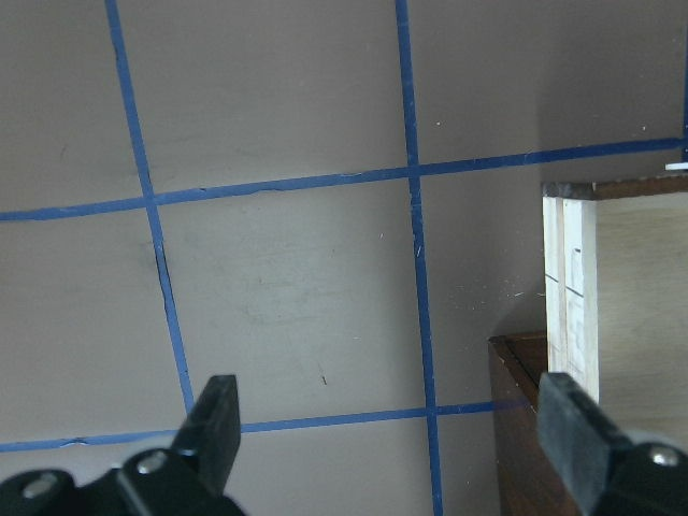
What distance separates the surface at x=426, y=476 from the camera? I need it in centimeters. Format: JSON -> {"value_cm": 51.5}
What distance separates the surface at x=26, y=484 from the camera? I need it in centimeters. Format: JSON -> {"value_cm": 9.1}
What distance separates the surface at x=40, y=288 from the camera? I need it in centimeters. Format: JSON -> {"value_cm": 47.6}
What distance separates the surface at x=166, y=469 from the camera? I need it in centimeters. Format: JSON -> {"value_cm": 9.6}
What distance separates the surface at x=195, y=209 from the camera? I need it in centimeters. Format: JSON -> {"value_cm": 45.6}
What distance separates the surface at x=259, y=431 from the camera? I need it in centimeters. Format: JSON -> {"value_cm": 50.7}
